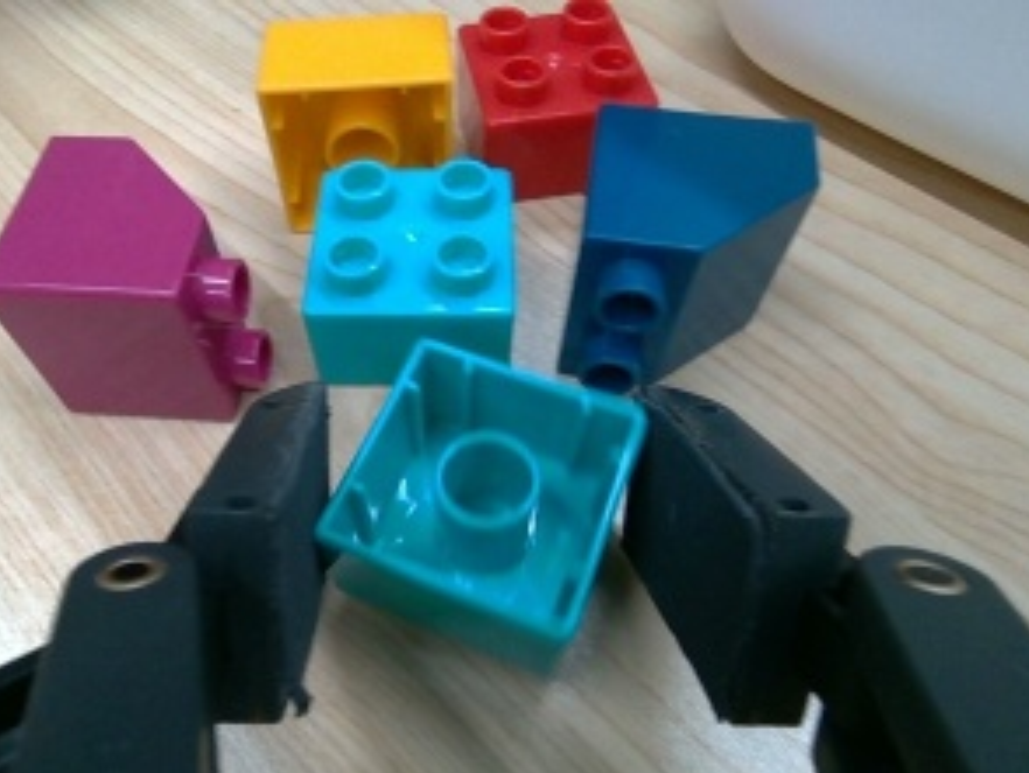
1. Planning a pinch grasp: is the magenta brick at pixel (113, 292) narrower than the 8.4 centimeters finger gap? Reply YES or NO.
YES
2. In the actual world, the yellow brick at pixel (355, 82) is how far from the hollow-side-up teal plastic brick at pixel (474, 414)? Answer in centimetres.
6.5
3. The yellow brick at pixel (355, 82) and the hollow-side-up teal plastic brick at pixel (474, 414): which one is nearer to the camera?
hollow-side-up teal plastic brick
